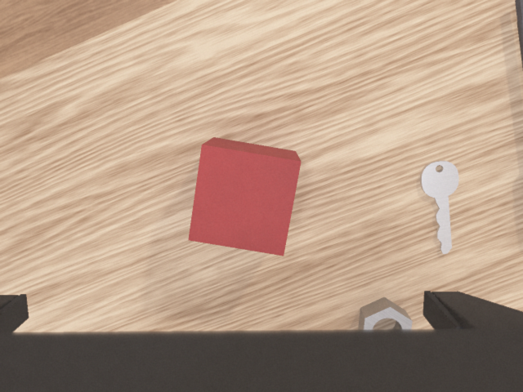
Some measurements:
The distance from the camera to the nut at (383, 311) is 25.1 centimeters.
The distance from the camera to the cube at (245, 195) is 20.8 centimeters.
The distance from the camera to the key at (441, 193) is 24.8 centimeters.
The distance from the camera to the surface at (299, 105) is 24.3 centimeters.
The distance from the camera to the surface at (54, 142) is 24.9 centimeters.
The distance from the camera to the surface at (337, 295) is 26.4 centimeters.
